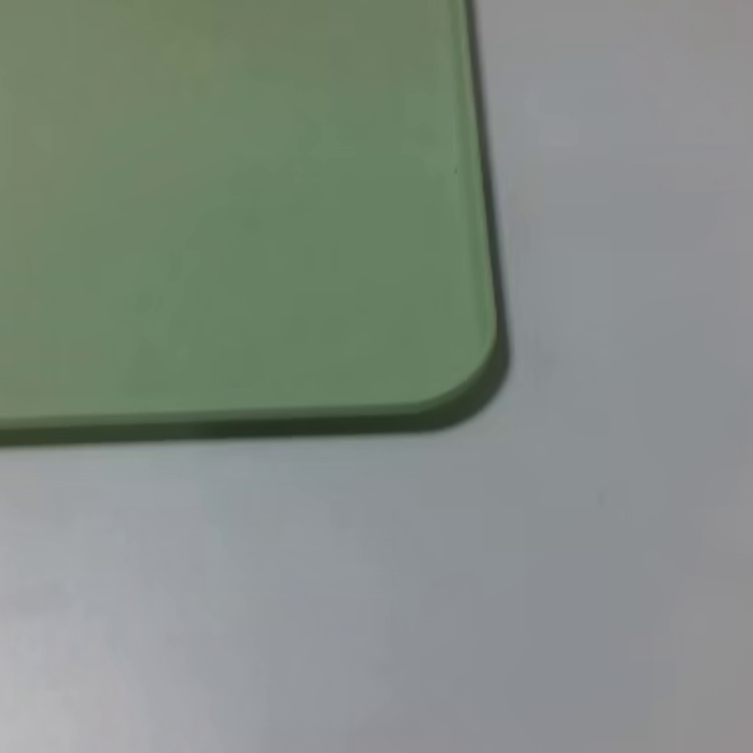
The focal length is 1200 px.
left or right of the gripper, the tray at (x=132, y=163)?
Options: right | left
left
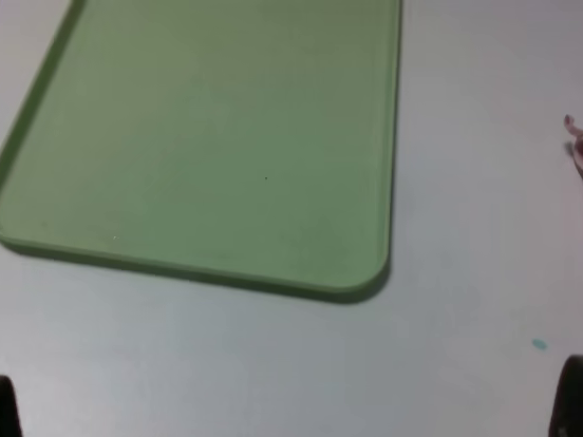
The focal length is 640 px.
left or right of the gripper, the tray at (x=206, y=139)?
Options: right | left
left
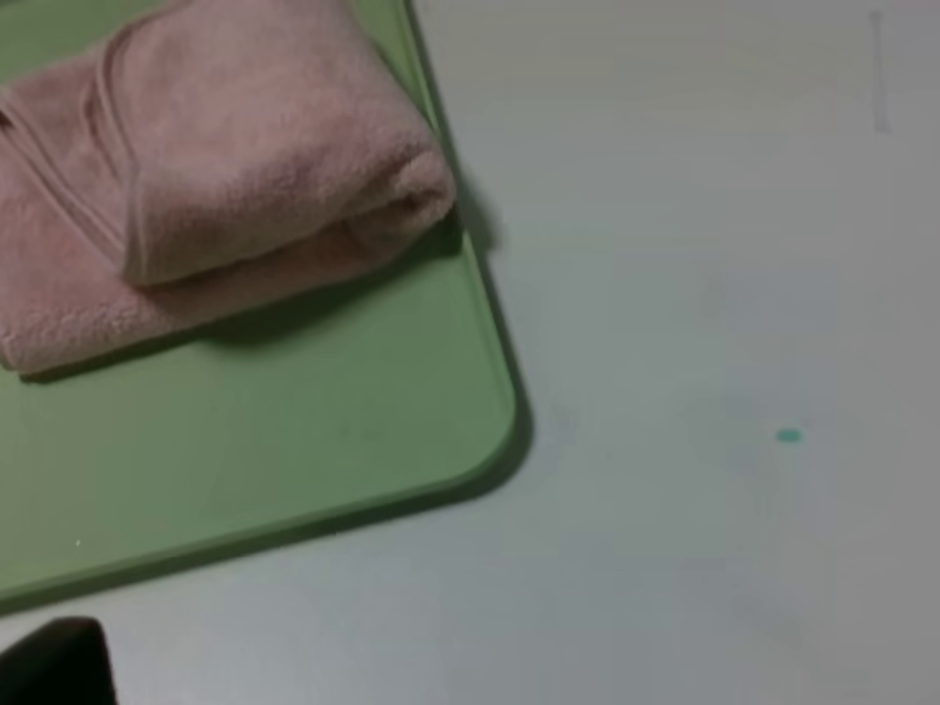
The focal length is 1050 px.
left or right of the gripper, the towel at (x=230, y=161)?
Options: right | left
left
